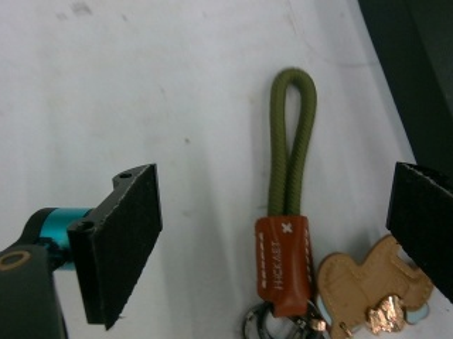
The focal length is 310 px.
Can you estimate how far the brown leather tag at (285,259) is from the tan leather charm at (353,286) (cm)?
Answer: 3.0cm.
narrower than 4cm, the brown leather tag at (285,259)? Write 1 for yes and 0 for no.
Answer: 1
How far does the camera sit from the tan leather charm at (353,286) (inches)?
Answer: 4.8in.
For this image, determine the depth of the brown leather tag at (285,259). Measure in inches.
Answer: 4.7in.
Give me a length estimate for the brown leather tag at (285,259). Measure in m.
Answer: 0.038m.
